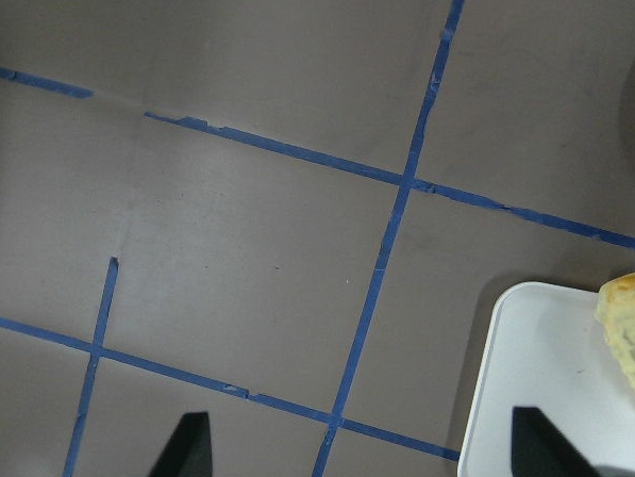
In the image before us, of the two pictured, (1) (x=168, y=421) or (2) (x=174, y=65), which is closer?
(2) (x=174, y=65)

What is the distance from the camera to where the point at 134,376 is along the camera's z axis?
48.8cm

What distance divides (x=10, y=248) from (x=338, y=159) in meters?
0.33

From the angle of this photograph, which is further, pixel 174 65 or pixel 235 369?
pixel 235 369

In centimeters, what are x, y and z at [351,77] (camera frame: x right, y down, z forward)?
(3.0, -14.3, 43.6)

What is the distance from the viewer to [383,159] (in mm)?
442

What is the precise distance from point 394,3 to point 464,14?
61 millimetres

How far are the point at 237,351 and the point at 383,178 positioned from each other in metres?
0.22

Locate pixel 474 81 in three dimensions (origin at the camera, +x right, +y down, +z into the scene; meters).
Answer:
(0.138, -0.137, 0.427)

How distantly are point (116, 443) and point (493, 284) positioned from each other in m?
0.40

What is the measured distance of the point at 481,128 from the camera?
431 mm

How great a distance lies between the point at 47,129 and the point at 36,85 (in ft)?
0.14

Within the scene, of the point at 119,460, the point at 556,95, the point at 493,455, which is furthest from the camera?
the point at 119,460

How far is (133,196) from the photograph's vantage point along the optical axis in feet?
1.53

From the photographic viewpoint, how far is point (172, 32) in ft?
1.46

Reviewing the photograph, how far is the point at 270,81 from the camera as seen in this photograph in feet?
1.45

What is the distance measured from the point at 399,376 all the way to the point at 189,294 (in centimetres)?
21.4

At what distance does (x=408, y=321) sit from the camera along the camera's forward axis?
1.501ft

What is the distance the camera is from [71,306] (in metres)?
0.48

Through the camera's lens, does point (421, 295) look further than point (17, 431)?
No

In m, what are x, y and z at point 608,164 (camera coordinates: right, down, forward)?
(0.255, -0.065, 0.426)

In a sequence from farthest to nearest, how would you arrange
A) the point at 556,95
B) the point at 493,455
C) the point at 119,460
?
the point at 119,460, the point at 493,455, the point at 556,95

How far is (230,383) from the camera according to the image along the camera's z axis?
0.48m
